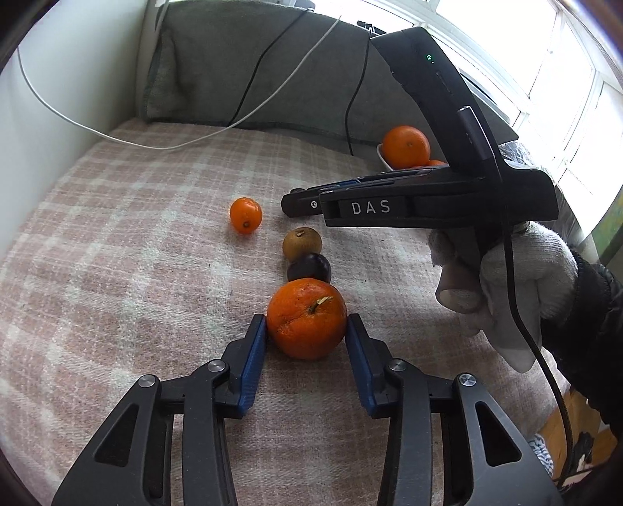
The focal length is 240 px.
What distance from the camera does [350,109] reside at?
288 mm

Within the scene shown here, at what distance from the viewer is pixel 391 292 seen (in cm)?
16.9

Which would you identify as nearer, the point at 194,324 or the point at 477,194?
the point at 477,194

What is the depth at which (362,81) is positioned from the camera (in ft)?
0.852

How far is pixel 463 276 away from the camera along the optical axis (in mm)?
122

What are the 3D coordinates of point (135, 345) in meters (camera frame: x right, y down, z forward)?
(-0.086, 0.043, 0.092)

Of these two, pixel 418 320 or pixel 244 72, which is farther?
pixel 244 72

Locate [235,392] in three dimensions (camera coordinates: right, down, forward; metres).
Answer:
(-0.023, 0.044, 0.067)

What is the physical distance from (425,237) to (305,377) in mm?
198

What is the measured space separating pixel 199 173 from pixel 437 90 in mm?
198

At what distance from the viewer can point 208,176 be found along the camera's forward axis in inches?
7.74

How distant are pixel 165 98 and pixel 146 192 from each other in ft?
0.582

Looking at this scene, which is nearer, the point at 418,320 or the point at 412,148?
the point at 418,320

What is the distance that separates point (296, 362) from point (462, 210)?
4.13 inches

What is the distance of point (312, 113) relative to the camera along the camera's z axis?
0.297 metres

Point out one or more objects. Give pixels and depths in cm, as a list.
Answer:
- plum (311,267): 13.6 cm

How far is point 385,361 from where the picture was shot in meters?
0.080

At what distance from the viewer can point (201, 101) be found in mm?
263
